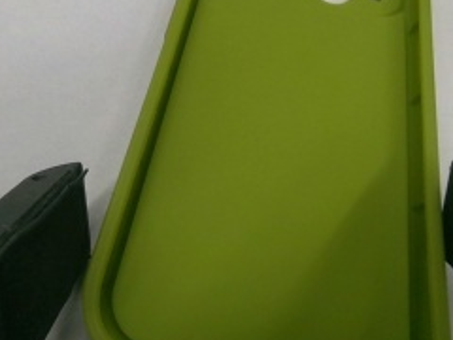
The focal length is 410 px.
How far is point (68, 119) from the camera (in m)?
0.115
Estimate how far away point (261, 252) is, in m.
0.089
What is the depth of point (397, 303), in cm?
8.6
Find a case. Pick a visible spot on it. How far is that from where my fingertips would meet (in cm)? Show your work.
Where the fingertips would meet: pixel (254, 183), depth ~ 11.4 cm
Case: pixel (291, 165), depth ~ 9.8 cm
Ahead = object depth - fingertip depth = 9.8 - 11.4 = -1.6 cm
Right of the fingertips ~ 0.8 cm
Down from the fingertips ~ -0.5 cm
Distance = sqrt(ahead**2 + right**2 + down**2) = sqrt((-1.6)**2 + 0.8**2 + (-0.5)**2) = 1.9 cm
